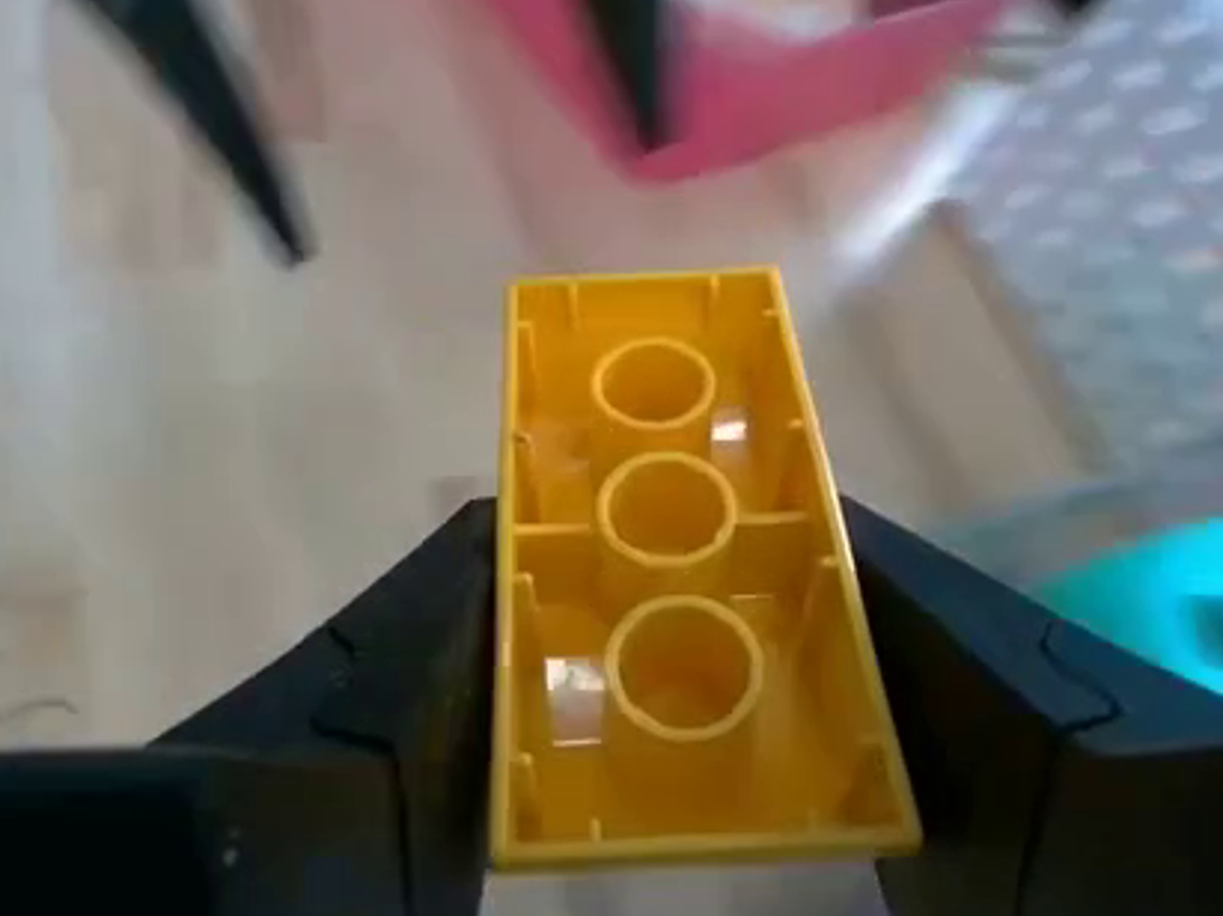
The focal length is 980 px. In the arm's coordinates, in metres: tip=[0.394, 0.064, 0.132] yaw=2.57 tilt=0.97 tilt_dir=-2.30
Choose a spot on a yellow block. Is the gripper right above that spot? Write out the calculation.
Yellow block: at (691, 747)
Spot straight below the gripper: (677, 556)
Gap right in the image ≈ -0.005 m
Gap up in the image ≈ -0.025 m
Image right, in the arm's axes = (cos(yaw), sin(yaw)) = (cos(2.57), sin(2.57)) = (-0.841, 0.541)
Image up, in the arm's axes = (-sin(yaw), cos(yaw)) = (-0.541, -0.841)
Move = gap right × image right + gap up × image up = -0.005 × (-0.841, 0.541) + (-0.025) × (-0.541, -0.841) = (0.018, 0.018) m
Goal = tip + move = (0.394, 0.064) + (0.018, 0.018) = (0.412, 0.082) m
Length of the move = √(0.018² + 0.018²) = 0.025 m
Lined up (within 0.02 m)? 0.025 ≥ 0.02, so no
